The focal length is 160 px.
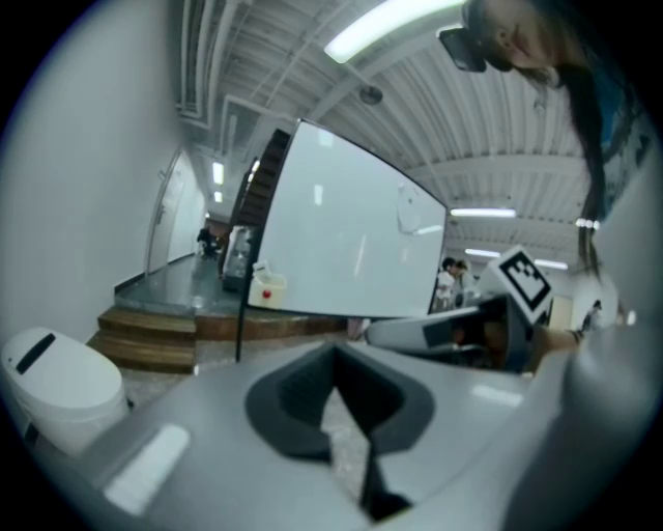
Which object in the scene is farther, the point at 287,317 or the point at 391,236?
the point at 287,317

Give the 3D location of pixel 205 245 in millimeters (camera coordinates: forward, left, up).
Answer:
(4808, 4756, 767)

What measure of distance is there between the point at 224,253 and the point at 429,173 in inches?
163.61

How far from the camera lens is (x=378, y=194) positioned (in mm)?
808

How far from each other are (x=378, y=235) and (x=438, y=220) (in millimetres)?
644

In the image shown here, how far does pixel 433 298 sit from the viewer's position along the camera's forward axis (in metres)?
1.119

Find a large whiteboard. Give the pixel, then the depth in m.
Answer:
(343, 238), 0.747 m

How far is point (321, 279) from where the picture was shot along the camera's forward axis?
0.723 meters

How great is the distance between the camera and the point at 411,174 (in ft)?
7.579

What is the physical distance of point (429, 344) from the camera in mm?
120

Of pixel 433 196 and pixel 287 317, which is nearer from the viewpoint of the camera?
pixel 433 196

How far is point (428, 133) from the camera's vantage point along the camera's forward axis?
4.786 ft

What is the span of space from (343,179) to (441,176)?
233.2 cm

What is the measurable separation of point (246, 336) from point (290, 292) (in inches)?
57.12

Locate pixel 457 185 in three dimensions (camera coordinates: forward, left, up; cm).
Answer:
(223.8, -225.5, 148.4)

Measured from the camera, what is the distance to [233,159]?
2.520 metres

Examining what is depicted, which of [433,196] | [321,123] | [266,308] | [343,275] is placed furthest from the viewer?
[321,123]

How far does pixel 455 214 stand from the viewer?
258.4cm
